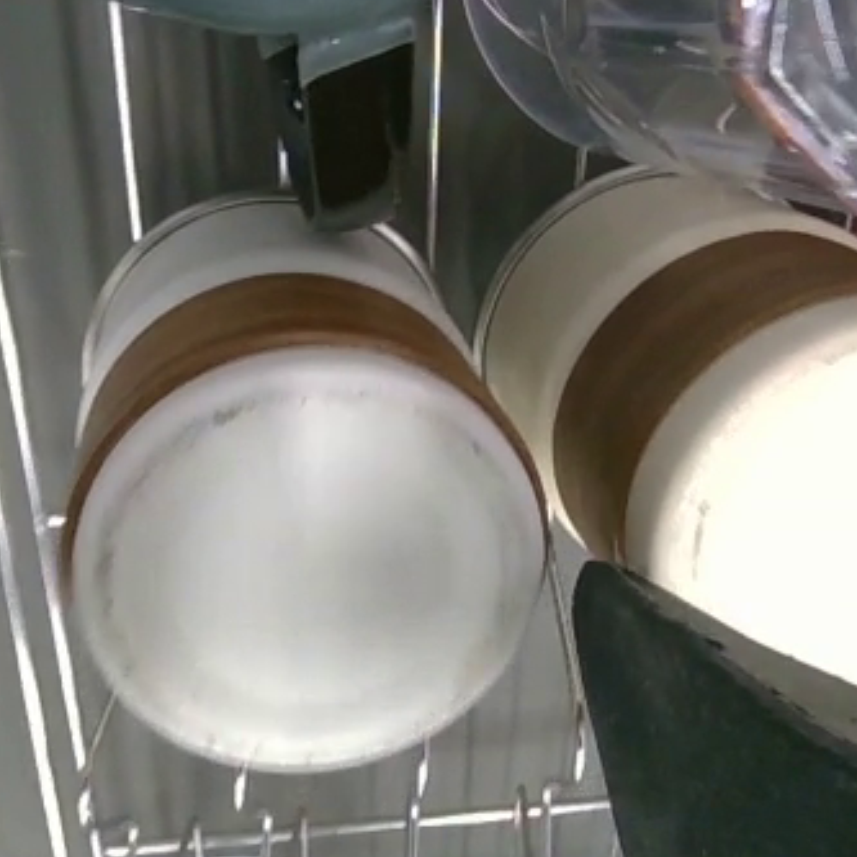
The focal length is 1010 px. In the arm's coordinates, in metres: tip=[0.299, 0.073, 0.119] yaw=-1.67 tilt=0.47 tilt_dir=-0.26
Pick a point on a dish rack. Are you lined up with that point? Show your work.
Dish rack: pixel (68, 117)
Spot straight below the gripper: (273, 582)
Offset right in the picture: about -0.037 m
Offset up in the picture: about 0.057 m
Picture right, in the arm's axes = (cos(yaw), sin(yaw)) = (cos(-1.67), sin(-1.67)) = (-0.099, -0.995)
Picture up, in the arm's axes = (-sin(yaw), cos(yaw)) = (0.995, -0.099)
Move = offset right * picture right + offset up * picture up = -0.037 * (-0.099, -0.995) + 0.057 * (0.995, -0.099) = (0.060, 0.031) m
Goal = tip + move = (0.299, 0.073) + (0.060, 0.031) = (0.359, 0.104) m
Distance to move = sqrt(0.060^2 + 0.031^2) = 0.068 m
Lined up (within 0.02 m)? 0.068 >= 0.02, so no
